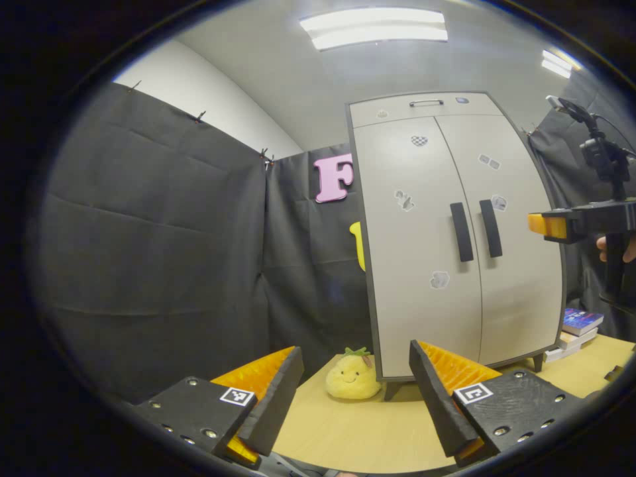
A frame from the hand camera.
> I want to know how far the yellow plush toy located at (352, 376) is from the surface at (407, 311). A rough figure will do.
Roughly 379 mm in a straight line.
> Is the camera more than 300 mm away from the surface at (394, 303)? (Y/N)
Y
